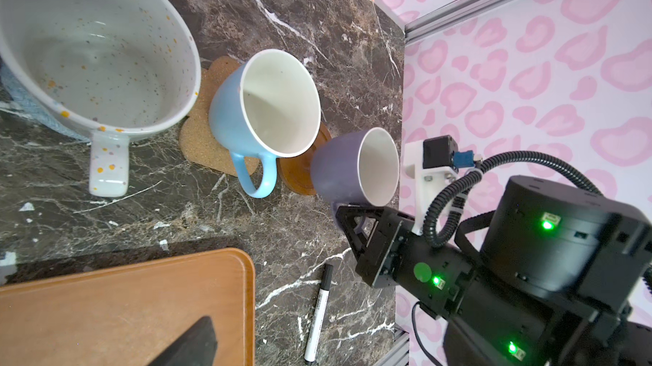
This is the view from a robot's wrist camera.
forward gap from fingertips along the tool axis to the brown flower-shaped coaster at <203, 150>: 193 mm
sideways alignment to the speckled white cup: 190 mm to the left
the speckled white cup forward distance from tips along the tool axis: 172 mm
sideways offset of the brown flower-shaped coaster at <203, 150> from fingertips: 130 mm to the left
